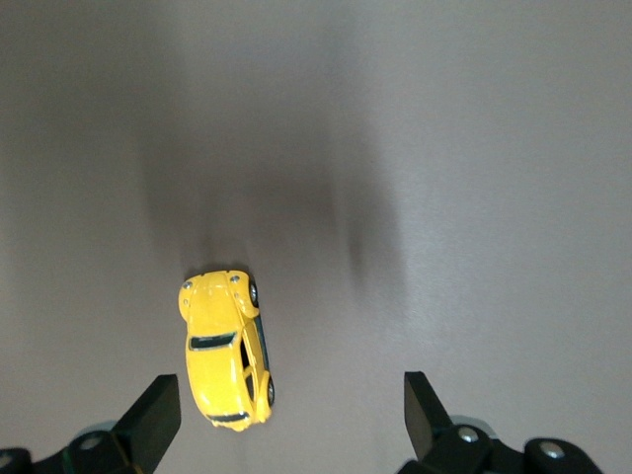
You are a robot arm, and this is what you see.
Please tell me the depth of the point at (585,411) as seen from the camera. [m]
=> The depth is 0.240 metres.
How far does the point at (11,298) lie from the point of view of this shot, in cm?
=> I'd say 27.1 centimetres.
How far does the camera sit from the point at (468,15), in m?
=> 0.221 metres or so.
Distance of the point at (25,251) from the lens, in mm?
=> It's 266 millimetres away.
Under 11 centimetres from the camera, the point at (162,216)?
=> No
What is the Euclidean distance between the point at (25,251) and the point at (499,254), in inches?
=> 12.6 inches or so.
